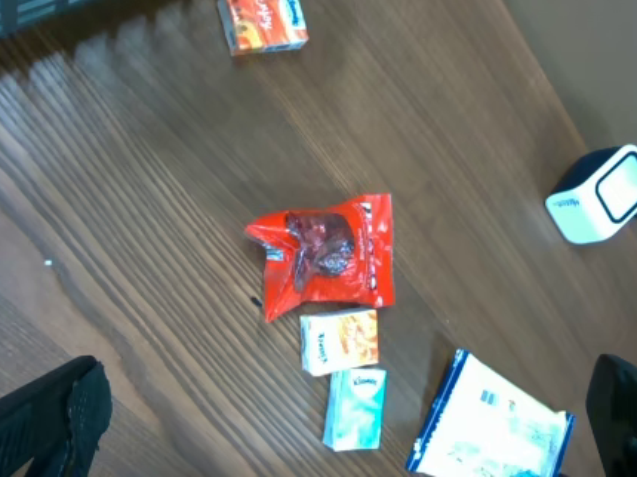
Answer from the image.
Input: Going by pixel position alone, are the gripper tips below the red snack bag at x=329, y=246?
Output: Yes.
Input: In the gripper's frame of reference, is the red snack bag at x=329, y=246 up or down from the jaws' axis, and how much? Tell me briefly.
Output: Move the gripper 14.3 cm down.
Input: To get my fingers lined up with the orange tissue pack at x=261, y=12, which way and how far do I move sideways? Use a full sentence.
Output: The off-center distance of the orange tissue pack at x=261, y=12 from the gripper centerline is 8.0 cm left.
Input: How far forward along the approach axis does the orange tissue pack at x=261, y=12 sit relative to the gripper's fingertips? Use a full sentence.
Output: Moving straight along its axis, the tool tip reaches the level of the orange tissue pack at x=261, y=12 after 40.0 cm.
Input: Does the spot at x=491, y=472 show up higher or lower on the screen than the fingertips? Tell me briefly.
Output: In the shot, the spot at x=491, y=472 appears lower than the fingertips.
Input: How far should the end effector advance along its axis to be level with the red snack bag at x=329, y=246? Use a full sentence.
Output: The remaining forward travel before the fingers are even with the red snack bag is 29.8 cm.
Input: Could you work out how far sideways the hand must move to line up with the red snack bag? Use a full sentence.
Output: I need to move sideways to line up with the red snack bag, and the move is 1.7 cm left.
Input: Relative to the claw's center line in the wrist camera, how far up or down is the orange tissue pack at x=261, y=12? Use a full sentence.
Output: In the tool frame, the up-or-down offset from the tool line to the orange tissue pack at x=261, y=12 is 4.3 cm up.
